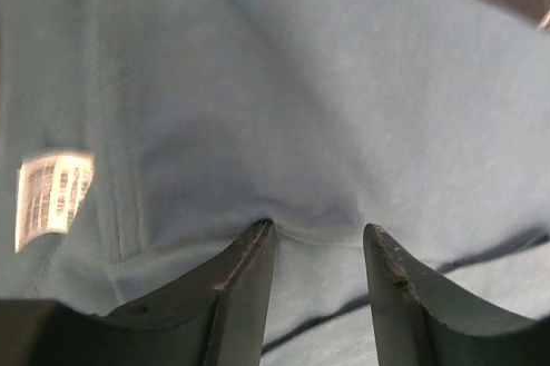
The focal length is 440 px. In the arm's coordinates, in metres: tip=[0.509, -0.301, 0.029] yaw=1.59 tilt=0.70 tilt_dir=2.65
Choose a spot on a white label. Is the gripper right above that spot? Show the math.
White label: pixel (52, 181)
Where the gripper would land: (307, 223)
Gap right in the picture ~ -0.079 m
Gap up in the picture ~ 0.023 m
Picture right, in the arm's axes = (cos(yaw), sin(yaw)) = (cos(1.59), sin(1.59)) = (-0.019, 1.000)
Picture up, in the arm's axes = (-sin(yaw), cos(yaw)) = (-1.000, -0.019)
Move = gap right * picture right + gap up * picture up = -0.079 * (-0.019, 1.000) + 0.023 * (-1.000, -0.019) = (-0.021, -0.079) m
Target = tip + move = (0.509, -0.301) + (-0.021, -0.079) = (0.488, -0.380) m
Length of the move = sqrt((-0.021)**2 + (-0.079)**2) = 0.082 m
Lined up (within 0.02 m)? 0.082 >= 0.02, so no
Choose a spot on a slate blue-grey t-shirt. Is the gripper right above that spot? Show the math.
Slate blue-grey t-shirt: pixel (248, 65)
Where the gripper would land: (307, 223)
Gap right in the picture ~ -0.019 m
Gap up in the picture ~ 0.055 m
Picture right, in the arm's axes = (cos(yaw), sin(yaw)) = (cos(1.59), sin(1.59)) = (-0.019, 1.000)
Picture up, in the arm's axes = (-sin(yaw), cos(yaw)) = (-1.000, -0.019)
Move = gap right * picture right + gap up * picture up = -0.019 * (-0.019, 1.000) + 0.055 * (-1.000, -0.019) = (-0.055, -0.020) m
Target = tip + move = (0.509, -0.301) + (-0.055, -0.020) = (0.454, -0.321) m
Length of the move = sqrt((-0.055)**2 + (-0.020)**2) = 0.059 m
Lined up (within 0.02 m)? 0.059 >= 0.02, so no
